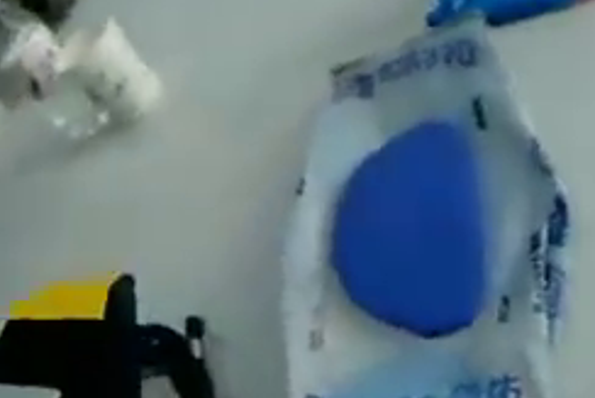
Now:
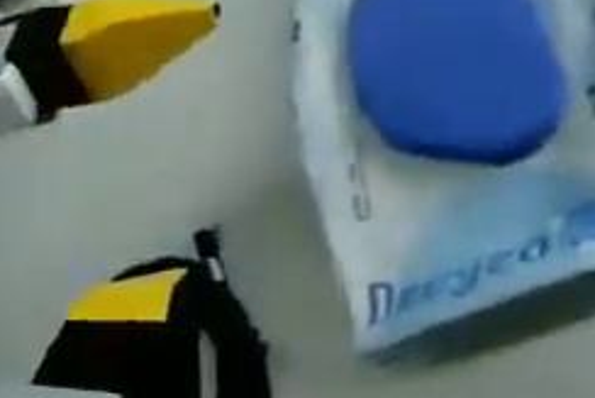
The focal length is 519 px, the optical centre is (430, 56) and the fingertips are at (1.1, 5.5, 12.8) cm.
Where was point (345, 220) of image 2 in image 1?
[300, 346]
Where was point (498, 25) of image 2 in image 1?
[450, 230]
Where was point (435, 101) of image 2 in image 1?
[387, 277]
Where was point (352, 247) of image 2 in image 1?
[301, 366]
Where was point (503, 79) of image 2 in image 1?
[441, 275]
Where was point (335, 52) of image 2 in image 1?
[324, 214]
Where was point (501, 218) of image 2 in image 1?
[410, 376]
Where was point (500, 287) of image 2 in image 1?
out of view
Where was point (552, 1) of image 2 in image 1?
[500, 219]
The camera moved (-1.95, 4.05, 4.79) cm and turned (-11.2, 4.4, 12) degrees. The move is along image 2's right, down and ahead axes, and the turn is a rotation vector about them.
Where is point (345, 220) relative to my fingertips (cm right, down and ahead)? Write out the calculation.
Match in image 1: (300, 346)
Lens distortion: too large to triangulate
Depth by eye ≈ 15.8 cm
Right of the camera ≈ -2.7 cm
Down from the camera ≈ 5.3 cm
Offset = (right, down, depth) - fingertips = (-2.7, 5.3, 15.8) - (1.1, 5.5, 12.8) = (-3.8, -0.2, 3.0) cm
Between the fingers? no
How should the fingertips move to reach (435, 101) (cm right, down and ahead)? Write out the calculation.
Match in image 1: (387, 277)
Lens distortion: too large to triangulate
Depth by eye ≈ 16.8 cm
Right of the camera = (x - centre x) · depth / focal length = (435 - 430) · 16.8 / 519 = 0.2 cm
Down from the camera = (y - centre y) · depth / focal length = (101 - 56) · 16.8 / 519 = 1.5 cm
Offset = (right, down, depth) - fingertips = (0.2, 1.5, 16.8) - (1.1, 5.5, 12.8) = (-0.9, -4.0, 4.0) cm
Between the fingers? no
